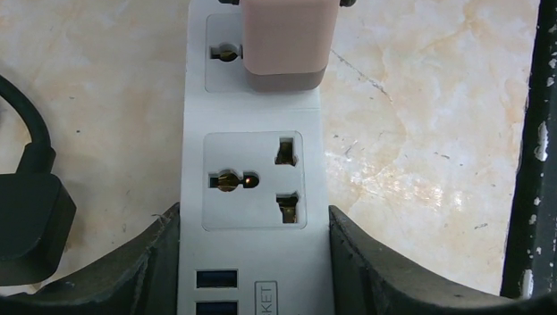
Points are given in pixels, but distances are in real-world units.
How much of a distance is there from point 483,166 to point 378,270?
0.356ft

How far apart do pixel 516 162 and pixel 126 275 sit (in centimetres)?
16.5

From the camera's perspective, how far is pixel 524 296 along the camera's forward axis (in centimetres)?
15.4

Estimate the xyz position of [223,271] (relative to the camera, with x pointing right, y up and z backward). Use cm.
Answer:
(-1.7, -3.6, -11.9)

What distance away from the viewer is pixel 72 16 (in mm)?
180

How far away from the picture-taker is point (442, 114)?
0.177 metres

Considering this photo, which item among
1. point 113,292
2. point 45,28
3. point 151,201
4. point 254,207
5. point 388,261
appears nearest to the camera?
point 113,292

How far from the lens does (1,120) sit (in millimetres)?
162

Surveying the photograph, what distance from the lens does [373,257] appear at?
96 mm

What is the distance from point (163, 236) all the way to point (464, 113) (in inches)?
5.58

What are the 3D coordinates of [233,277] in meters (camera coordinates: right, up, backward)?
(-0.014, -0.037, -0.118)

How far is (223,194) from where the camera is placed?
0.411 ft

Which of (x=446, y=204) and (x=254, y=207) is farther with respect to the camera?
(x=446, y=204)

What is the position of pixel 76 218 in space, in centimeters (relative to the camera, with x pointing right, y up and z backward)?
(-8.3, -2.5, -15.3)

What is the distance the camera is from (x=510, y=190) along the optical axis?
16.8cm

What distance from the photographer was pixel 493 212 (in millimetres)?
165

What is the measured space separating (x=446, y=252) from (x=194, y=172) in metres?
0.106

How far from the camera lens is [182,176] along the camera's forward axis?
0.415 feet

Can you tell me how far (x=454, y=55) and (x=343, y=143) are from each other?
0.231 ft

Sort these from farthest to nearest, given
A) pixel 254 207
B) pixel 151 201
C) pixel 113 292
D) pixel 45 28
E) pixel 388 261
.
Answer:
pixel 45 28 > pixel 151 201 > pixel 254 207 > pixel 388 261 > pixel 113 292

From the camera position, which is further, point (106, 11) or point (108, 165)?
point (106, 11)

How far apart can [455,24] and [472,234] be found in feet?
0.329
